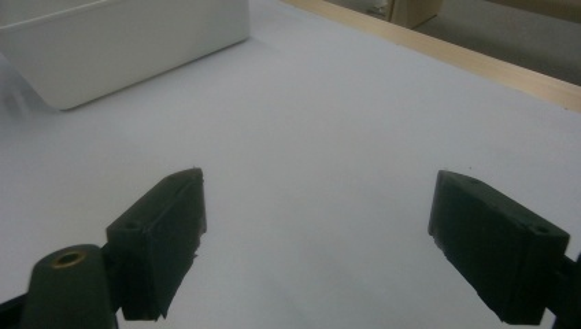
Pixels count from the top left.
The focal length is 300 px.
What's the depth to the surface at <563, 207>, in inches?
Looks like 8.3 inches.
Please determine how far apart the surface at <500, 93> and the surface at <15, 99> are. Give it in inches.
Close to 21.2 inches.
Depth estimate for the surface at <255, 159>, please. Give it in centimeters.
Around 26.5 centimeters.
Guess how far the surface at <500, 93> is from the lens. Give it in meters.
It's roughly 0.306 meters from the lens.
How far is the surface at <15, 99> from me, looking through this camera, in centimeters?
Around 34.3 centimeters.
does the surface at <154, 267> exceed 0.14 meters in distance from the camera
No
